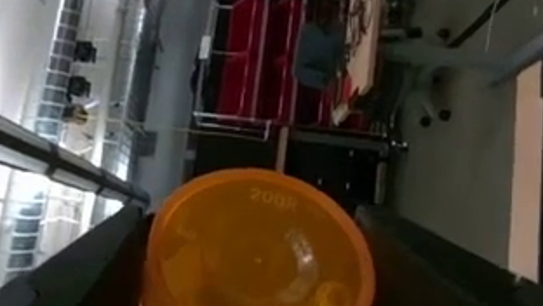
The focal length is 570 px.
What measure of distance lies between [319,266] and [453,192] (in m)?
3.586

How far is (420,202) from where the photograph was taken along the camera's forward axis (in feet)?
13.553

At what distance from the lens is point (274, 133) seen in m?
4.795

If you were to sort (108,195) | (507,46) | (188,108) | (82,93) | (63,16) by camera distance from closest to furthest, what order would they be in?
(507,46) → (63,16) → (108,195) → (82,93) → (188,108)

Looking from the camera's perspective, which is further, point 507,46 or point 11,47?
point 11,47

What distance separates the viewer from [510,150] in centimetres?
287.7

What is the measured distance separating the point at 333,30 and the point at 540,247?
2.928m

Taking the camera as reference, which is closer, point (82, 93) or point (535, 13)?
point (535, 13)

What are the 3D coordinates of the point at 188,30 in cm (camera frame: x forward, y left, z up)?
(540.2, 82.1, 120.1)

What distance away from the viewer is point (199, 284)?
100 mm

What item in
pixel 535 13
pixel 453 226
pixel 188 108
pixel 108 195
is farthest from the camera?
pixel 188 108

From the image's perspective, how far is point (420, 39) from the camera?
4.423 m

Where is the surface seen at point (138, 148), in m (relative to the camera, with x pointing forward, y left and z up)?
(5.243, 1.280, 0.041)

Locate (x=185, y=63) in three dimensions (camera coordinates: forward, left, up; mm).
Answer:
(5349, 846, 867)

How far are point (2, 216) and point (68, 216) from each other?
0.808m

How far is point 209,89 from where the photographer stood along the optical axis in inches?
196.41

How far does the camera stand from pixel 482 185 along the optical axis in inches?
123.23

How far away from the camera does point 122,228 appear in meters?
0.091

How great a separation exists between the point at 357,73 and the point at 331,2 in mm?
1019

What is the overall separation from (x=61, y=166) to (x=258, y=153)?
6.777 ft

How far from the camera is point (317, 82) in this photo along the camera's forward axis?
3.559 m

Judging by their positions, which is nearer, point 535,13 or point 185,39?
point 535,13

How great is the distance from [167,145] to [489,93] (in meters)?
2.971
